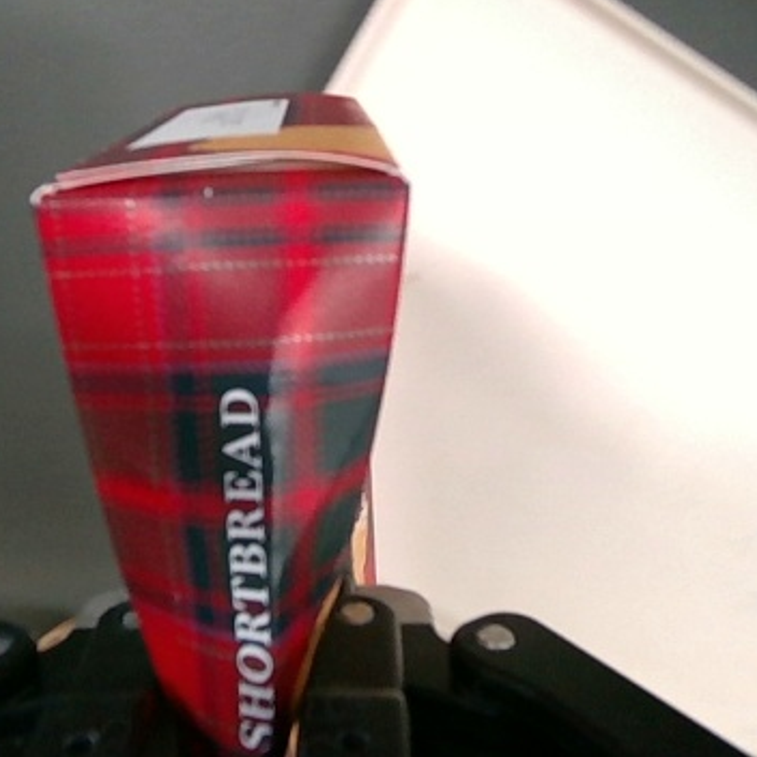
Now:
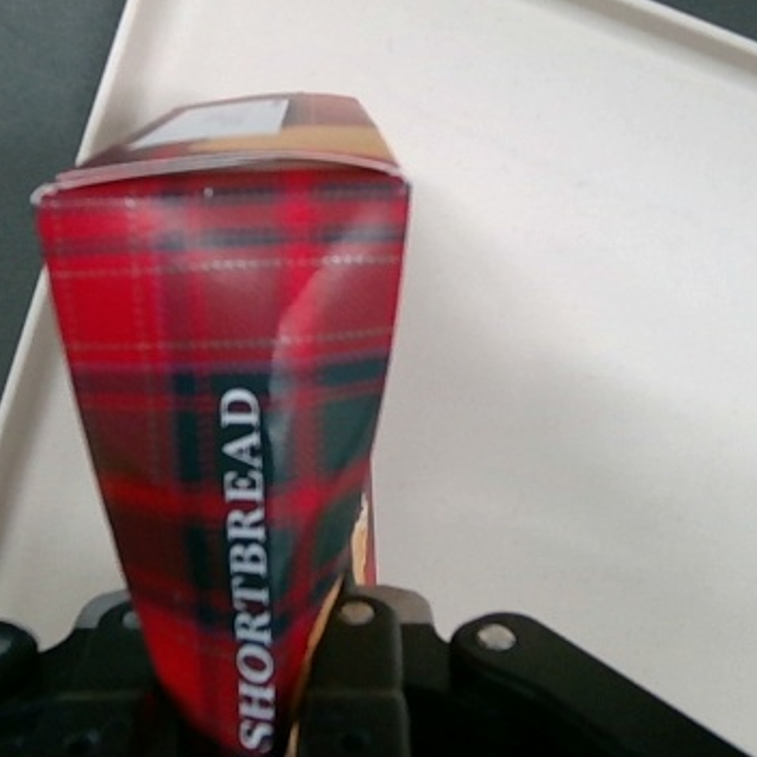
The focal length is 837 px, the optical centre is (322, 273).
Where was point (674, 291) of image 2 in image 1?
[676, 273]
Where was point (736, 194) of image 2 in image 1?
[735, 216]
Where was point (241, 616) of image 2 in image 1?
moved
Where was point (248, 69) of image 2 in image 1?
[426, 65]
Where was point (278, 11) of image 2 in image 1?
[456, 29]
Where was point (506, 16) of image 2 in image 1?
[611, 62]
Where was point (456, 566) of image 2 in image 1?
[486, 428]
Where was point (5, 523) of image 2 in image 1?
hidden
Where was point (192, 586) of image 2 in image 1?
on the gripper
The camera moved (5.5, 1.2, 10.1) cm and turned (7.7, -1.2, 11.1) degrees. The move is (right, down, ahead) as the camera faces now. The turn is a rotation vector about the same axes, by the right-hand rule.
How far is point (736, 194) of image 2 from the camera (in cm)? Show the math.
Match in image 1: (735, 216)
Lens distortion: small
Corrected for the turn = (735, 216) rotated by (-7.7, 1.2, -11.1) degrees = (746, 247)
Shift in y = 247 - 194 = 53 px
Pixels from centre = 247 - 273 = -26 px
Depth = (focal length * move down - pixels from centre * move ahead) / shift = (837 * 1.2 - (-26) * 10.1) / 53 = (1004.4 - (-262.6)) / 53 = 1267 / 53 = 23.9 cm
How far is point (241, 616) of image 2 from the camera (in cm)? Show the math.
Match in image 1: it moved, so can't triangulate
Depth: about 8.8 cm
